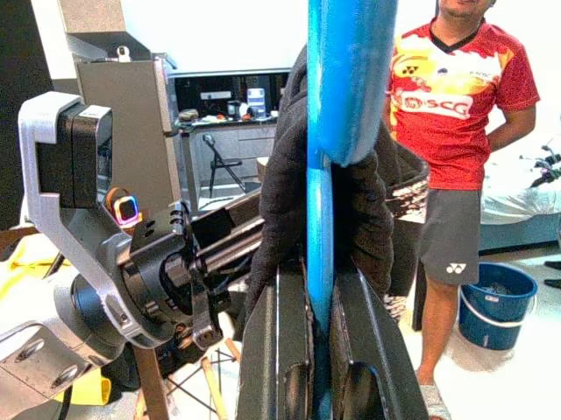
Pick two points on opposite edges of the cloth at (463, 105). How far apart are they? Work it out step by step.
Actual size: about 39.4 cm
Edge pixels: (462, 43), (466, 189)
Size in the image = sqrt((466 - 462)^2 + (189 - 43)^2) = 146 px
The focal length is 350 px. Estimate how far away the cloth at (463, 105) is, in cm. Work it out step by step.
Distance from the camera = focal length * actual size / size in the image = 350 * 39.4 / 146 = 94.5 cm
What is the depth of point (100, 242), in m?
0.160
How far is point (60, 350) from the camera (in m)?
0.171
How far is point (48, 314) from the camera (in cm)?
16.6
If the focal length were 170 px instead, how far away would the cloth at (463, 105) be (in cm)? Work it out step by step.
Distance from the camera = focal length * actual size / size in the image = 170 * 39.4 / 146 = 45.9 cm
